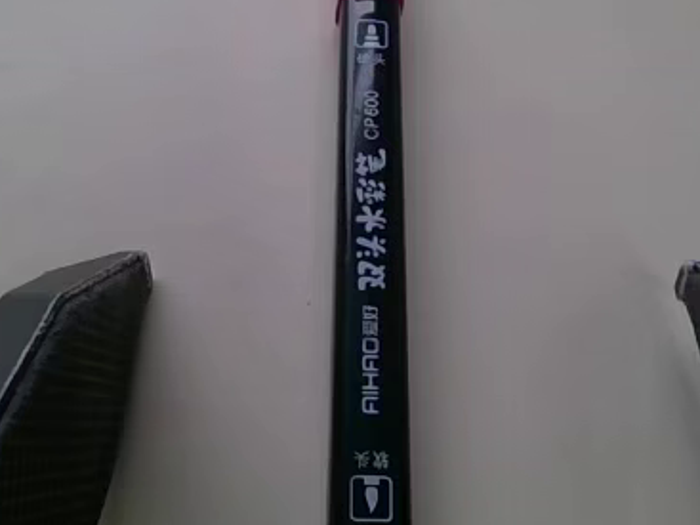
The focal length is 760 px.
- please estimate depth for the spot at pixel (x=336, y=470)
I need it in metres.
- 0.091 metres.
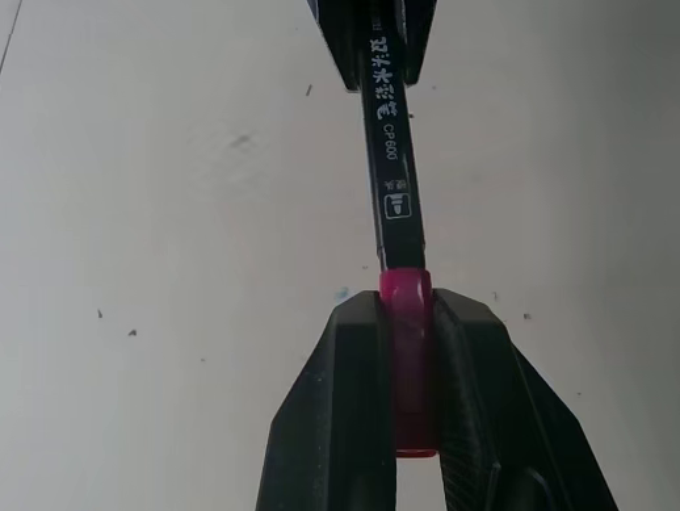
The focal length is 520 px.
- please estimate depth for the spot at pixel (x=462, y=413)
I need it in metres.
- 0.069 metres.
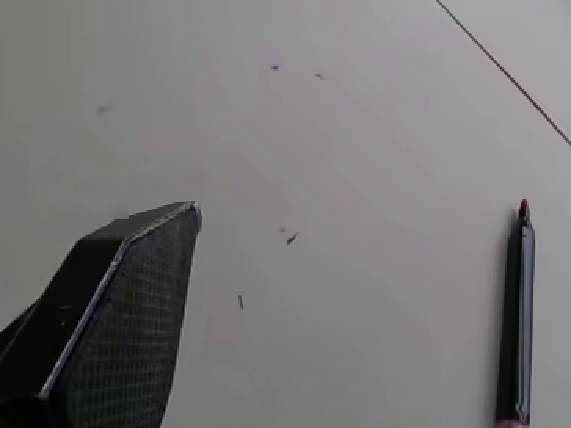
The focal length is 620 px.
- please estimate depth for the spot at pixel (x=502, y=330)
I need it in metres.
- 0.248 metres.
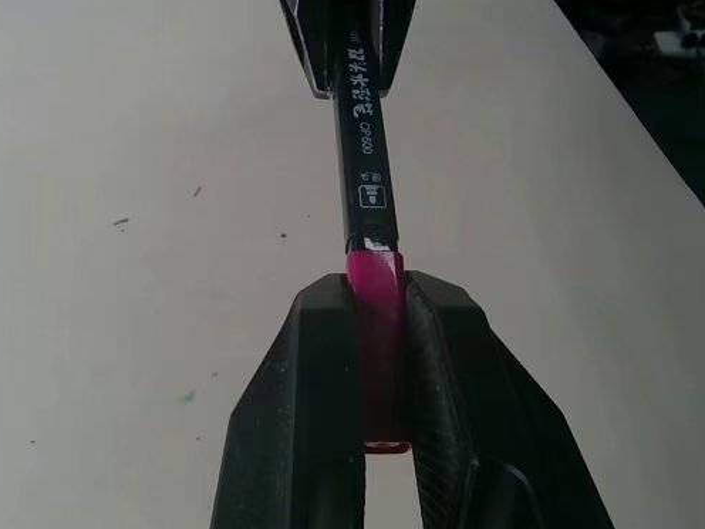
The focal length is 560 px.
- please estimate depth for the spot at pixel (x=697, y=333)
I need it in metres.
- 0.173 metres.
